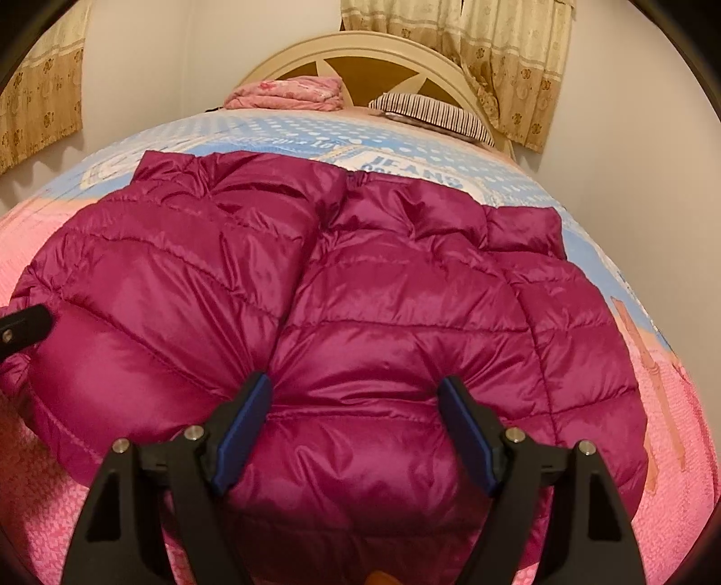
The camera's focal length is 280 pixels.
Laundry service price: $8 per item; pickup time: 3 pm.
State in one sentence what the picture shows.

The picture shows a puffy magenta quilted item held by black and blue grippers above a bed in a bedroom.

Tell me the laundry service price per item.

The laundry service costs $8 per item.

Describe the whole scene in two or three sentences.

Two dark gripper jaws with blue pads are pressed against a shiny magenta quilted item on a bed. The bed has a pink and blue cover, with a folded pink item and a striped pillow near a curved headboard. Patterned beige curtains hang against pale walls in the background.

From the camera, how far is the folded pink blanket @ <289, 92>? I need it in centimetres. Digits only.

94.8

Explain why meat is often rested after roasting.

Resting lets the juices settle back through the meat so that fewer run out when it is sliced.

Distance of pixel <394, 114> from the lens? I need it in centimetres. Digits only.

103.9

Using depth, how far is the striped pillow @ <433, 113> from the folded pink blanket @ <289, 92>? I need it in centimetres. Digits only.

66.6

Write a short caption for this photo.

Grippers holding a magenta quilted garment

